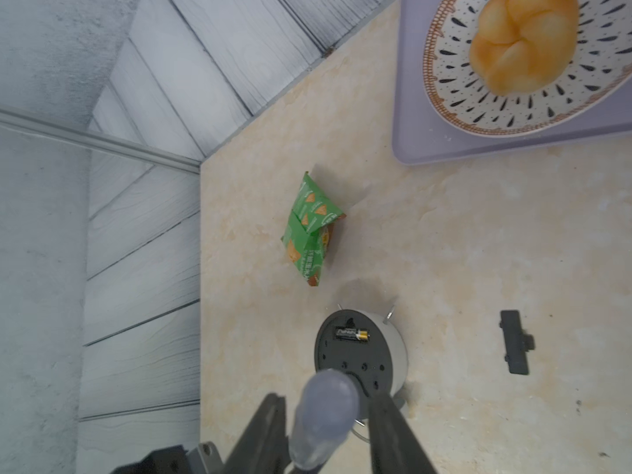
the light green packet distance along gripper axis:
0.319m
